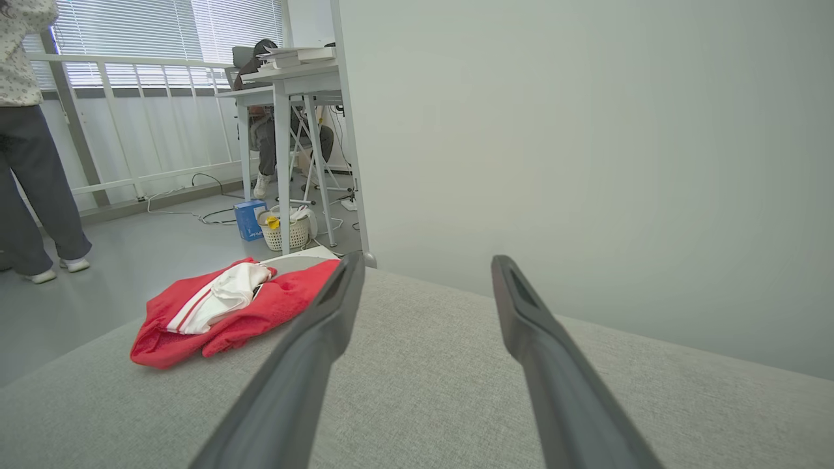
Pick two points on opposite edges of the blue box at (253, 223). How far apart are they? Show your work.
Actual size ≈ 18.4 cm
Edge pixels: (248, 201), (257, 238)
Size in the image = √((257 − 248)² + (238 − 201)²) = 38 px
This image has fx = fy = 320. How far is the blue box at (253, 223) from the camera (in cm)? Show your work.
Depth = focal length × actual size / size in the image = 320 × 18.4 / 38 = 154.9 cm
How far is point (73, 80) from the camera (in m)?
1.820
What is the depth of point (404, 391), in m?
0.278
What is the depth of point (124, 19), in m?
1.946
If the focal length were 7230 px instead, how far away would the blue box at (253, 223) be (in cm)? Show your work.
Depth = focal length × actual size / size in the image = 7230 × 18.4 / 38 = 3500.8 cm
